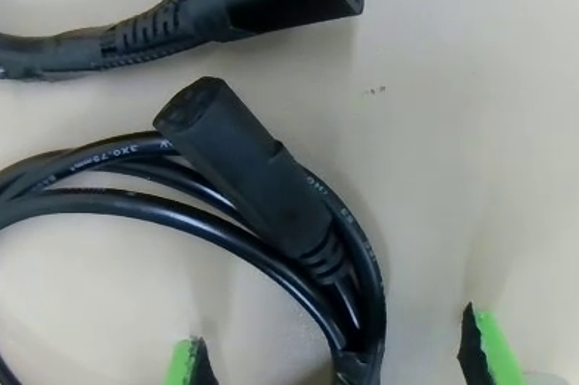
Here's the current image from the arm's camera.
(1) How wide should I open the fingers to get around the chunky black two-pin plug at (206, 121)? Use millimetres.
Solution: Just about 16 mm.
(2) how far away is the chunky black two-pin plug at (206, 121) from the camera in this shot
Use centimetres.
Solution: Around 10 cm.
